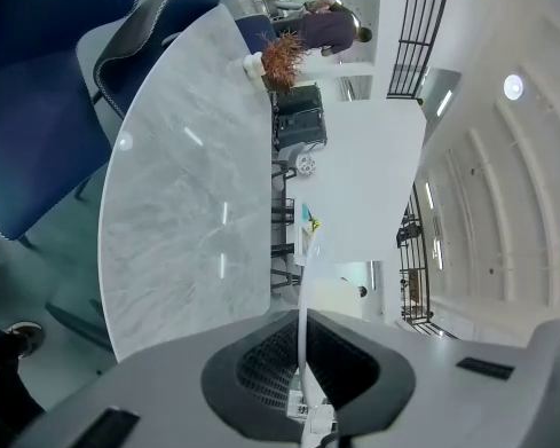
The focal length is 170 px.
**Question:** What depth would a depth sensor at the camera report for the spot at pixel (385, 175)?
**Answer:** 3.04 m

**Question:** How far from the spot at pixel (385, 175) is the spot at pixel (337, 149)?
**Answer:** 1.15 m

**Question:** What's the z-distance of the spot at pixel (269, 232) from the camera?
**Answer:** 0.81 m

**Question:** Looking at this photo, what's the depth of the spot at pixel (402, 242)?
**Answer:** 4.18 m

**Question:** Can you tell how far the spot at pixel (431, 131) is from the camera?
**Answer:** 4.08 m

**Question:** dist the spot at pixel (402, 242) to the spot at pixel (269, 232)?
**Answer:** 4.89 m

